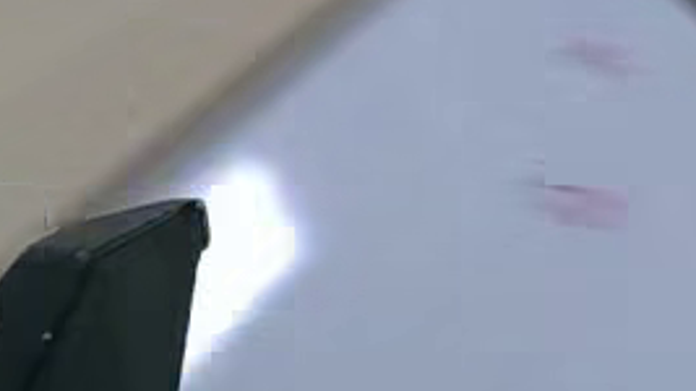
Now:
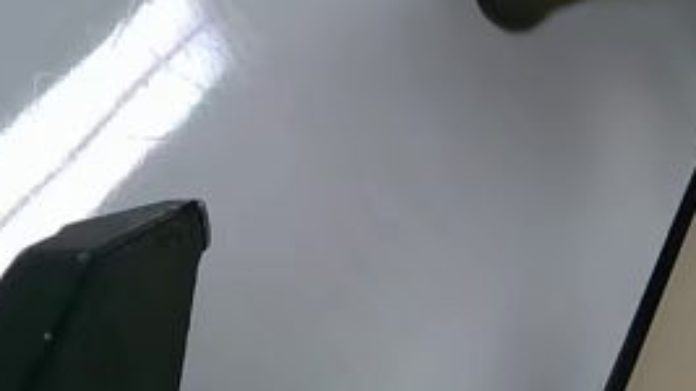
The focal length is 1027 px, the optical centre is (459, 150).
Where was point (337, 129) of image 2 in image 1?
out of view
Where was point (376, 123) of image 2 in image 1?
out of view
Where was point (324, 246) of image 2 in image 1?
out of view
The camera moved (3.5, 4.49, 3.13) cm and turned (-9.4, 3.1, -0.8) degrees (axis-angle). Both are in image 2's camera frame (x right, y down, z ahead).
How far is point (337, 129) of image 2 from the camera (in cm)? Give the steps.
In image 1: out of view, so can't triangulate
Depth ≈ 20.8 cm
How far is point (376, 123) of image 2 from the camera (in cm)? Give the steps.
In image 1: out of view, so can't triangulate
Depth ≈ 21.4 cm
